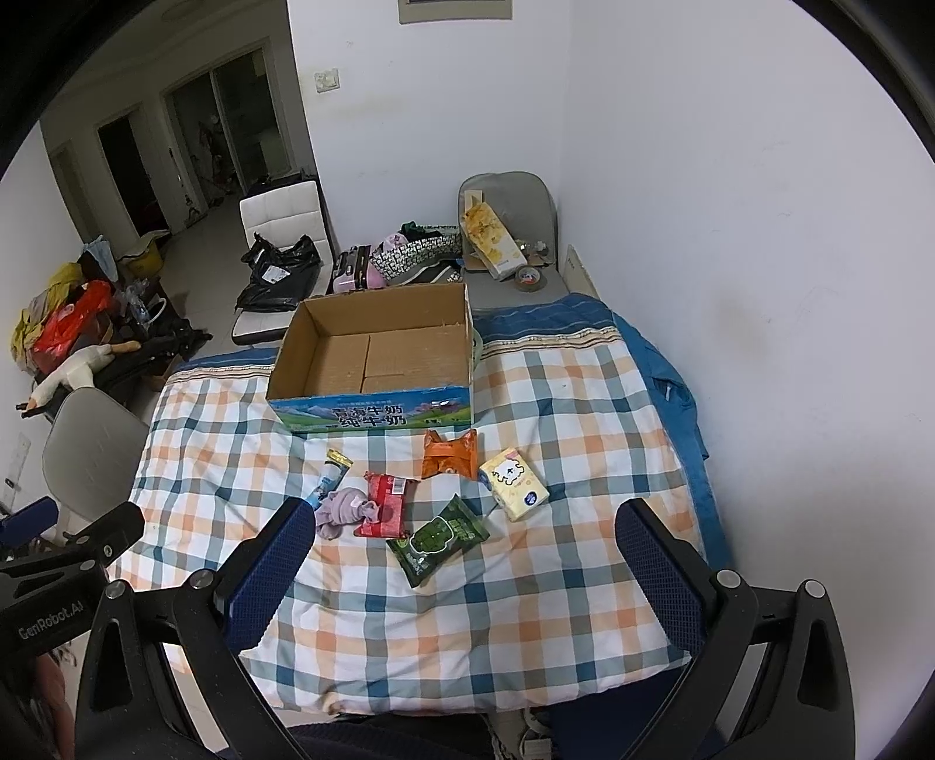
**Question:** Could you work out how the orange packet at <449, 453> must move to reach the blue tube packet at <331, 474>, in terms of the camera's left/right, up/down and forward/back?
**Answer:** Left by 19.4 centimetres, down by 4.1 centimetres, forward by 1.3 centimetres

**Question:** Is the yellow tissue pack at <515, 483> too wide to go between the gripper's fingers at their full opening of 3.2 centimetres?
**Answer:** Yes

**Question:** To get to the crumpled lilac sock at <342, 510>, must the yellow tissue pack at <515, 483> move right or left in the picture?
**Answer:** Left

